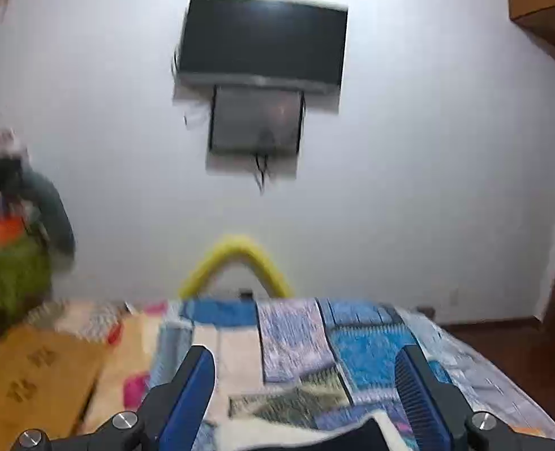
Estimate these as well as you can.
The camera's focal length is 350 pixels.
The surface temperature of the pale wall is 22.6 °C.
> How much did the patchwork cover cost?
Can't tell from the photo.
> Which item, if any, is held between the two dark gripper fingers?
The gripper isn't holding anything between its fingers.
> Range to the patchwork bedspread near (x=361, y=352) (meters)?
0.77 meters
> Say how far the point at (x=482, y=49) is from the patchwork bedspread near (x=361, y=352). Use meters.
1.84 meters
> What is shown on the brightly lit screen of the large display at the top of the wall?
The large display at the top of the wall isn't lit; its screen is dark.
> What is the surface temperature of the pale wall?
22.6 °C
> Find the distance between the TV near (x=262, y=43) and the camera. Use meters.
1.41 meters
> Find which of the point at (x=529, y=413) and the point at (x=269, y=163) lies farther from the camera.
The point at (x=269, y=163)
